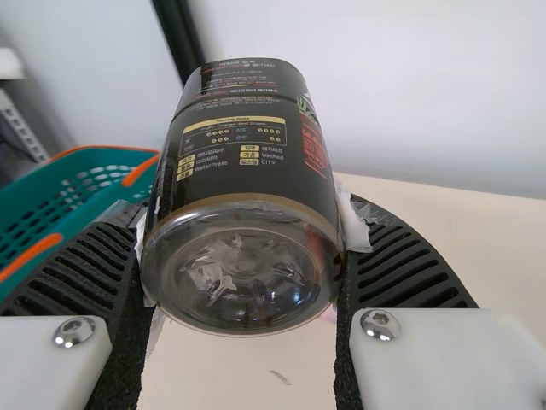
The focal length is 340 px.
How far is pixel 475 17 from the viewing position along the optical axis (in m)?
0.378

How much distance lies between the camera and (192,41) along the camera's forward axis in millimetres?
562

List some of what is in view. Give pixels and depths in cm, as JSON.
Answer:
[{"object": "bottle", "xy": [246, 161], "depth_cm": 9.0}]

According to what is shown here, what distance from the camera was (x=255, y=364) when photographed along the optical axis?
0.328 m

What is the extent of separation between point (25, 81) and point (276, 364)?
1.121m

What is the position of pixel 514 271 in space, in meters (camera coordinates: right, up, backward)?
(0.248, -0.069, -0.341)

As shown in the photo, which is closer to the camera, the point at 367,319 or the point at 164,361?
the point at 367,319

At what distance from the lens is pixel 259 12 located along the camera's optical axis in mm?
500

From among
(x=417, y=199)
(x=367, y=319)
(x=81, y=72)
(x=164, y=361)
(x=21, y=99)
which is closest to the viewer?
(x=367, y=319)

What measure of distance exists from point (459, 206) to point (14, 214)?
0.779 meters

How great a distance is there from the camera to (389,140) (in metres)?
0.516

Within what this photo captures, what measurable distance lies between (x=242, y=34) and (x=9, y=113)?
2.555ft

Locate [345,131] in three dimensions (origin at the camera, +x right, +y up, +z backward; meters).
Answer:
(0.116, 0.120, -0.546)

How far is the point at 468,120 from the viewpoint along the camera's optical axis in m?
0.443

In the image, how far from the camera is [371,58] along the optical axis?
460 mm

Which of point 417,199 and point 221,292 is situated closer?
point 221,292

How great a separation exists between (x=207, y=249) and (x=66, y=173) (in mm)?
777

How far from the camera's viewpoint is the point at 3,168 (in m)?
1.024
